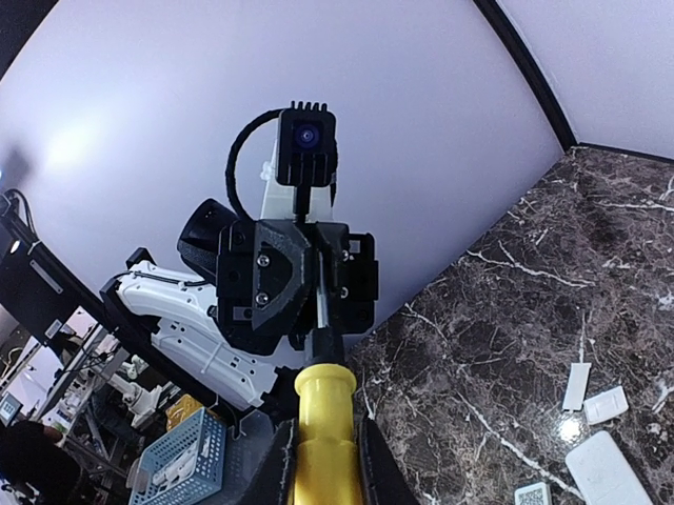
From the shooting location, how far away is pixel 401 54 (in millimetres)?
589

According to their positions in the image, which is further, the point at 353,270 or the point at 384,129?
the point at 384,129

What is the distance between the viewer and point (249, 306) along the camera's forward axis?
22.5 cm

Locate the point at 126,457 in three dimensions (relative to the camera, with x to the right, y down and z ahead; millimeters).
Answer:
(-1953, 1990, 2761)

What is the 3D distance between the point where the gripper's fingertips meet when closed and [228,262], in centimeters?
14.7

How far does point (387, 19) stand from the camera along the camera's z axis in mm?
563

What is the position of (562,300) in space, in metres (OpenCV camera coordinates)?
(0.331, 0.066, 0.430)

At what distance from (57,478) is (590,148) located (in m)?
2.85

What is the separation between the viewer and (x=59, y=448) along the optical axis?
5.410ft

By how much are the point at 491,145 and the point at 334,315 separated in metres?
0.68

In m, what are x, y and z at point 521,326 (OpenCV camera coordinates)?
(0.278, 0.105, 0.458)

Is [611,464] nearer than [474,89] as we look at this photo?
Yes

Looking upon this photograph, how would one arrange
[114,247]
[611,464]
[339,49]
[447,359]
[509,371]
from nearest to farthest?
1. [611,464]
2. [509,371]
3. [447,359]
4. [339,49]
5. [114,247]

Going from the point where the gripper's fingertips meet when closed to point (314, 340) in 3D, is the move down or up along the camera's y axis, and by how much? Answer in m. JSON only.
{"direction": "up", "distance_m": 0.023}

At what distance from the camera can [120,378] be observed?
1144mm

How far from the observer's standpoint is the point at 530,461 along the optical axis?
309 mm

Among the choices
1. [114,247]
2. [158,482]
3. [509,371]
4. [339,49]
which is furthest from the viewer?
[158,482]

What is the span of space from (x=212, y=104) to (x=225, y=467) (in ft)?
2.41

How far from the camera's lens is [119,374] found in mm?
1139

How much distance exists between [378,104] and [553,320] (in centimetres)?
46.3

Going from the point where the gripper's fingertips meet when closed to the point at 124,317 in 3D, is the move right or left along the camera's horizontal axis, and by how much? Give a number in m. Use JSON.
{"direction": "left", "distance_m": 0.280}

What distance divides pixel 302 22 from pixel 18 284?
0.82 meters

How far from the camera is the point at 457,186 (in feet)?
2.25

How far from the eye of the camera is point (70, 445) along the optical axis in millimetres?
2294

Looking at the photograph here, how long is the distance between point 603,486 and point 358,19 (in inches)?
29.57

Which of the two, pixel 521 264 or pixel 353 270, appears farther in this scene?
pixel 521 264

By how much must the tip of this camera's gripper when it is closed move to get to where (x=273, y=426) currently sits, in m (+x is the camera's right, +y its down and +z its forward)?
(-0.111, 0.305, 0.586)
